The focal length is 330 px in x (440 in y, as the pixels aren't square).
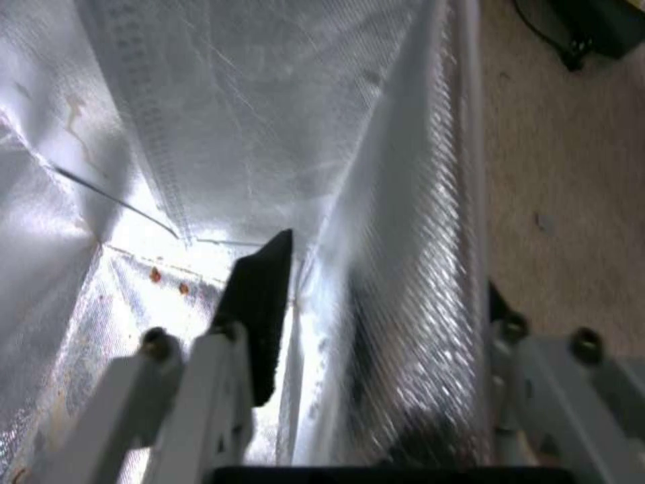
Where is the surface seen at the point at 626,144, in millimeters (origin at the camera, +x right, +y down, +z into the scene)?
(514, -125, 542)

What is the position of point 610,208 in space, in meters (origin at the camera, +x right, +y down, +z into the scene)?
(0.436, -0.040, 0.486)

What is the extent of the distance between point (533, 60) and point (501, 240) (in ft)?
0.98

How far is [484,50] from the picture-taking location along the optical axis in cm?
52.8

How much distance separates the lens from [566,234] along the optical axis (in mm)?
448

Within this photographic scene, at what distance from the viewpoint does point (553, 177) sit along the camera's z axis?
1.562 feet

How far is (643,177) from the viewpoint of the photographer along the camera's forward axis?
0.53 metres

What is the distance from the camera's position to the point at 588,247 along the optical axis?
0.45 m

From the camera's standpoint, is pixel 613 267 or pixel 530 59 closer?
pixel 613 267

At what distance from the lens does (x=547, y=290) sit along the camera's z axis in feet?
1.35

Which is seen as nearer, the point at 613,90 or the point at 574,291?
the point at 574,291

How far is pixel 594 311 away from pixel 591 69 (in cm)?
37.1

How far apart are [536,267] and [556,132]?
20.3 cm

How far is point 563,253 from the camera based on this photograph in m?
0.44

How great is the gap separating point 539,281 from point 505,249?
52mm

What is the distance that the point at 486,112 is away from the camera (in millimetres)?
486

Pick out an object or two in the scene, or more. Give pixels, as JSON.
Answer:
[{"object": "foil wall", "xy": [402, 283]}]
